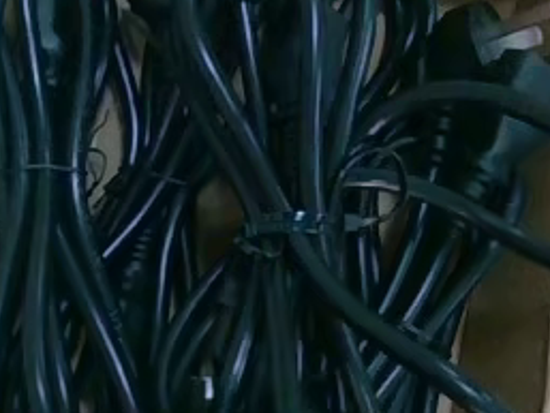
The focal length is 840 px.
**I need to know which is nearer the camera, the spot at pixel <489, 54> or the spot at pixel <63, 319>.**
The spot at pixel <63, 319>

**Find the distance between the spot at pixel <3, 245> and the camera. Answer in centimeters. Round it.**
23 centimeters

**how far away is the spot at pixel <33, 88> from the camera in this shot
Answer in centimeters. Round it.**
25 centimeters

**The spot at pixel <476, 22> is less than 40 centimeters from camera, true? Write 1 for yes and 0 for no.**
1

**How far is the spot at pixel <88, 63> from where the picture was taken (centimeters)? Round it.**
26 centimeters

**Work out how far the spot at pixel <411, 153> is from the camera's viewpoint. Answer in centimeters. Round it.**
27 centimeters

